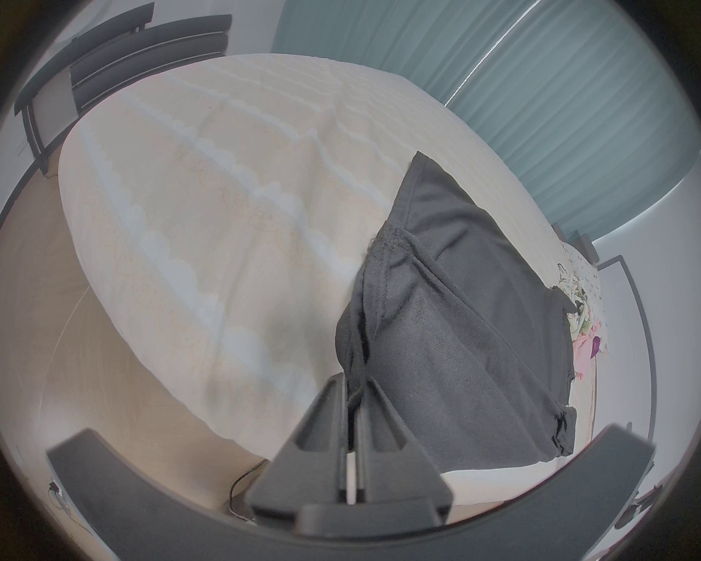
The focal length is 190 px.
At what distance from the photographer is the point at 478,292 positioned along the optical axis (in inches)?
6.33

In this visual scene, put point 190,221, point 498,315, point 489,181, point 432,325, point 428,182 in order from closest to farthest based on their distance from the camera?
1. point 190,221
2. point 432,325
3. point 498,315
4. point 428,182
5. point 489,181

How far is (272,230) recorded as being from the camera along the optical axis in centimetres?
10.8

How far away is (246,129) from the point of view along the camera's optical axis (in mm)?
134

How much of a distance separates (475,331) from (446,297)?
4.3 cm

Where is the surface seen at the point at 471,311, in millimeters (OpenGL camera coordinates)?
(99, -25, -138)

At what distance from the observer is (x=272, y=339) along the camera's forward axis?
3.51 inches

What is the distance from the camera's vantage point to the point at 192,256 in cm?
8.7

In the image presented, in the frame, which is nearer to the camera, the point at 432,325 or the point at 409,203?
the point at 432,325

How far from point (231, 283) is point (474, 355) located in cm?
17.9

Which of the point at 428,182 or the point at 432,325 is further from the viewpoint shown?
the point at 428,182

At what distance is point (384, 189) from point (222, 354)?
0.582 feet

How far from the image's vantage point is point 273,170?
126mm

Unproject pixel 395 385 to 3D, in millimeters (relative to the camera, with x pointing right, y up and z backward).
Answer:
(27, -62, -101)

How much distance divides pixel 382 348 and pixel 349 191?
0.123 meters

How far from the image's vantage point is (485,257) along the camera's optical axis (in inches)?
7.77

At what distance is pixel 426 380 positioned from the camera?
109 mm

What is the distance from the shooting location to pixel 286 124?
6.12 inches

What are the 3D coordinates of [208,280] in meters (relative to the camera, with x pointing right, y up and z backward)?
(-0.075, 0.000, -0.087)

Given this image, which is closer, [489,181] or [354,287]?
[354,287]

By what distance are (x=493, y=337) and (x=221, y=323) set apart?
20.5 cm

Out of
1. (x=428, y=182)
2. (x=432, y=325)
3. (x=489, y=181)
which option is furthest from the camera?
(x=489, y=181)

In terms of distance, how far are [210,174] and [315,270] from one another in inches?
4.13
